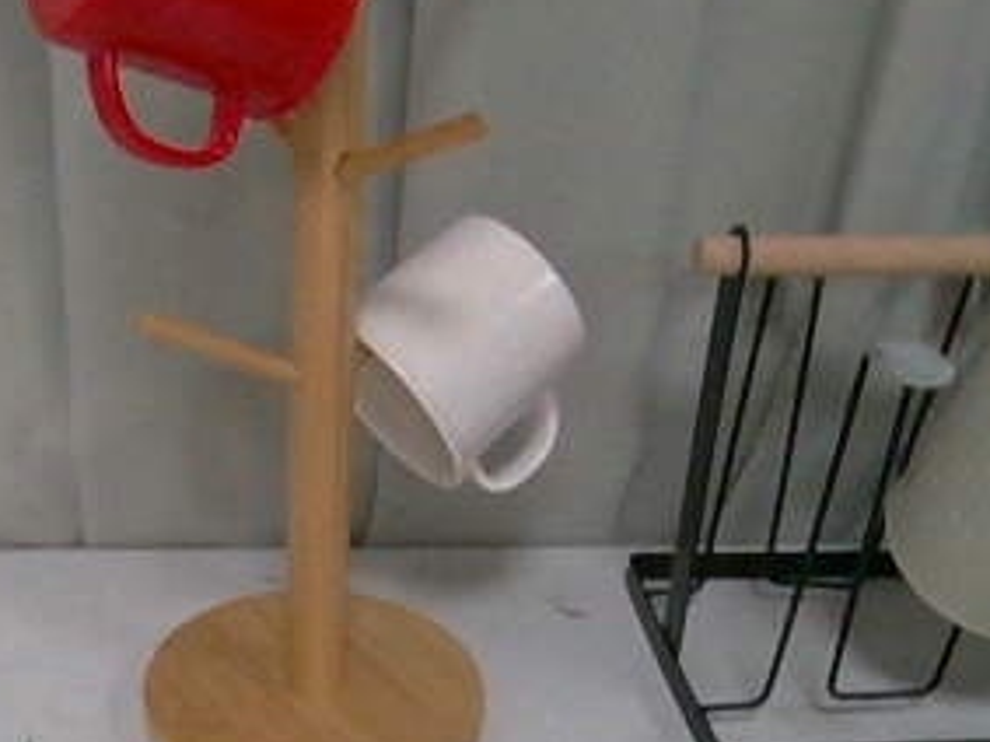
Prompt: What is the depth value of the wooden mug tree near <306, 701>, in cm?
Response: approx. 50.5 cm

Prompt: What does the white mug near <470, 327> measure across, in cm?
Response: approx. 8.3 cm

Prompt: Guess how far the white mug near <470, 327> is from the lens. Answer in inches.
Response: approx. 17.7 in

